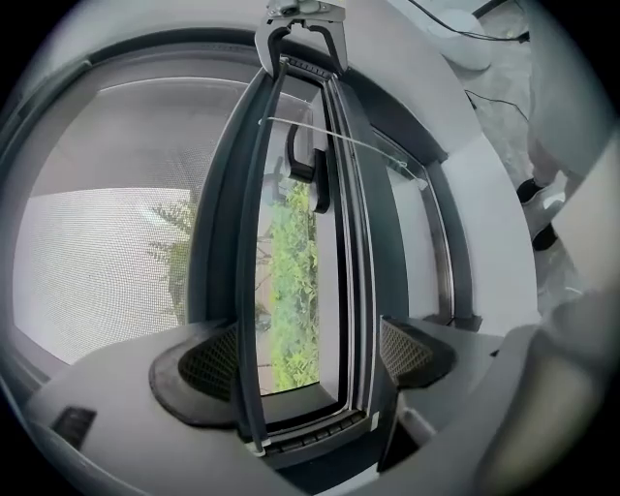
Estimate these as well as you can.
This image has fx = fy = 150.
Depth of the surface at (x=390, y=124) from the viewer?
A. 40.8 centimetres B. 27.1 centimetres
A
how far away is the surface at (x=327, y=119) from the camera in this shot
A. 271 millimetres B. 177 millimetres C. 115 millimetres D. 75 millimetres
B
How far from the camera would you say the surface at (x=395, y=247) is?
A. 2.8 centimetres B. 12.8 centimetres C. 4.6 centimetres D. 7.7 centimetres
B
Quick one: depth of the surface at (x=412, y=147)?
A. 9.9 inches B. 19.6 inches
B
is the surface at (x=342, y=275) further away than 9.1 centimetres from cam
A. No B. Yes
B
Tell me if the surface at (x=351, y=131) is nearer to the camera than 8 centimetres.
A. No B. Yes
A
